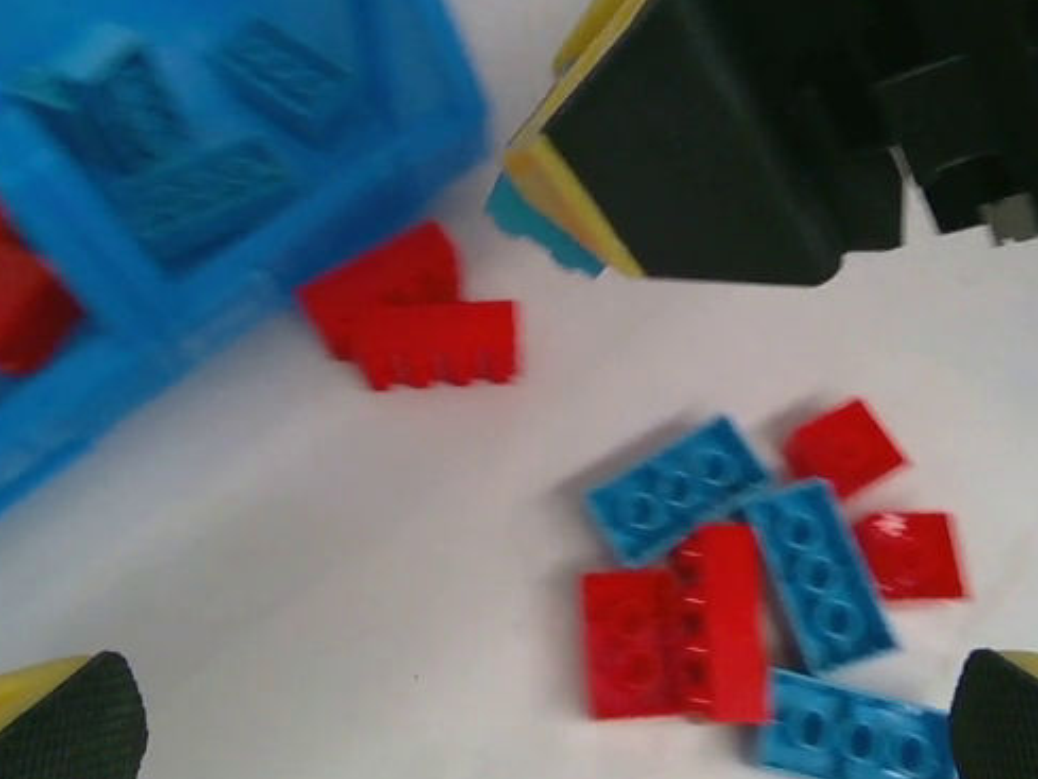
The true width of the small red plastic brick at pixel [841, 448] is 0.036m.
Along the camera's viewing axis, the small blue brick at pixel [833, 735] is 0.269m out.
